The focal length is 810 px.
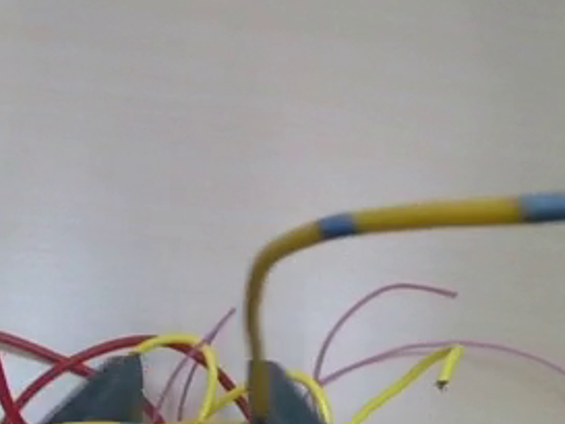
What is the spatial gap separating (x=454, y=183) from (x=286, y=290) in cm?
9.0

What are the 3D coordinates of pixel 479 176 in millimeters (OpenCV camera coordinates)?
(80, -14, 339)

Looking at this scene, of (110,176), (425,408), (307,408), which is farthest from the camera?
(110,176)

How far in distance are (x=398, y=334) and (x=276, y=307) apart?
0.045 m

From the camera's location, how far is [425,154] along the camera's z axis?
340 millimetres

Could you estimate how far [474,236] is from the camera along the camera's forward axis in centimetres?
32.2

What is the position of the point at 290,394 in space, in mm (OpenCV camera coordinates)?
(1, 27, 119)

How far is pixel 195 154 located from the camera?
1.030 ft

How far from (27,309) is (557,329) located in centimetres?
19.4

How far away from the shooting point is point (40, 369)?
25.5cm

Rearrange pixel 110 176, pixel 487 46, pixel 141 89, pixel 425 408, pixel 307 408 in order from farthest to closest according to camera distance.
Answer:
pixel 487 46 → pixel 141 89 → pixel 110 176 → pixel 425 408 → pixel 307 408

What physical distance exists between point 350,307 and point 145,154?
96 mm

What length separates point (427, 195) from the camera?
328 millimetres

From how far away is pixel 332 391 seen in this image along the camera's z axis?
274 millimetres

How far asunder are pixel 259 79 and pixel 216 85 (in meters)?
0.019

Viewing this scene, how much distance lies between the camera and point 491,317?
0.999 feet

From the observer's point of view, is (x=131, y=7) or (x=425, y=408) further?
(x=131, y=7)

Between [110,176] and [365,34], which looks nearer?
[110,176]

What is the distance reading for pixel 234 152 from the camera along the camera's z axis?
318mm

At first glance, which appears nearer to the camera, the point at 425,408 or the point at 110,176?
the point at 425,408

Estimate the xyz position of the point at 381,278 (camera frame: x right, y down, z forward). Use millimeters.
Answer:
(36, 25, 303)

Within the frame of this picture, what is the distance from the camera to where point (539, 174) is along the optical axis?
346 millimetres

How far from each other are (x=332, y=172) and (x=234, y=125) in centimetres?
4.3
